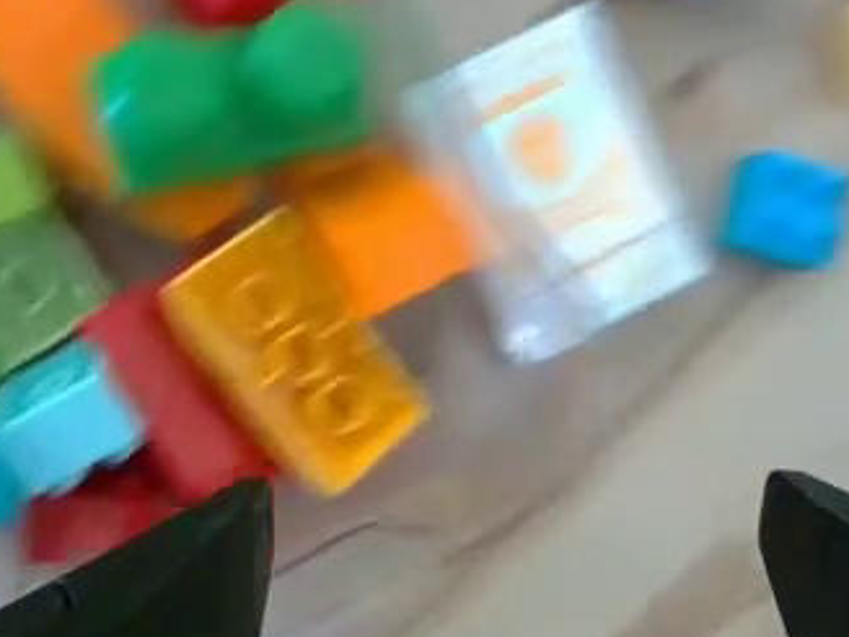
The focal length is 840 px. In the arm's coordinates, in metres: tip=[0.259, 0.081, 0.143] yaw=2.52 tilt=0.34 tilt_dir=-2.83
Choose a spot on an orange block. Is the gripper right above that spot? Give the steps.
Orange block: pixel (379, 213)
Spot straight below the gripper: (402, 403)
Gap right in the picture ≈ -0.006 m
Gap up in the picture ≈ 0.048 m
Picture right, in the arm's axes = (cos(yaw), sin(yaw)) = (cos(2.52), sin(2.52)) = (-0.813, 0.582)
Picture up, in the arm's axes = (-sin(yaw), cos(yaw)) = (-0.582, -0.813)
Move = gap right · picture right + gap up · picture up = -0.006 · (-0.813, 0.582) + 0.048 · (-0.582, -0.813) = (-0.023, -0.043) m
Target = tip + move = (0.259, 0.081) + (-0.023, -0.043) = (0.236, 0.038) m
Distance to move = √((-0.023)² + (-0.043)²) = 0.049 m
Lined up (within 0.02 m)? 0.049 ≥ 0.02, so no
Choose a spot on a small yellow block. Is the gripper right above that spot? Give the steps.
Small yellow block: pixel (317, 381)
Spot straight below the gripper: (402, 403)
Gap right in the picture ≈ -0.022 m
Gap up in the picture ≈ 0.006 m
Picture right, in the arm's axes = (cos(yaw), sin(yaw)) = (cos(2.52), sin(2.52)) = (-0.813, 0.582)
Picture up, in the arm's axes = (-sin(yaw), cos(yaw)) = (-0.582, -0.813)
Move = gap right · picture right + gap up · picture up = -0.022 · (-0.813, 0.582) + 0.006 · (-0.582, -0.813) = (0.014, -0.018) m
Target = tip + move = (0.259, 0.081) + (0.014, -0.018) = (0.273, 0.063) m
Distance to move = √(0.014² + (-0.018)²) = 0.023 m
Lined up (within 0.02 m)? 0.023 ≥ 0.02, so no
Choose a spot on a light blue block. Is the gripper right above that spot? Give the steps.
Light blue block: pixel (63, 425)
Spot straight below the gripper: (402, 403)
Gap right in the picture ≈ -0.081 m
Gap up in the picture ≈ -0.003 m
Picture right, in the arm's axes = (cos(yaw), sin(yaw)) = (cos(2.52), sin(2.52)) = (-0.813, 0.582)
Picture up, in the arm's axes = (-sin(yaw), cos(yaw)) = (-0.582, -0.813)
Move = gap right · picture right + gap up · picture up = -0.081 · (-0.813, 0.582) + (-0.003) · (-0.582, -0.813) = (0.068, -0.045) m
Target = tip + move = (0.259, 0.081) + (0.068, -0.045) = (0.327, 0.036) m
Distance to move = √(0.068² + (-0.045)²) = 0.082 m
Lined up (within 0.02 m)? 0.082 ≥ 0.02, so no
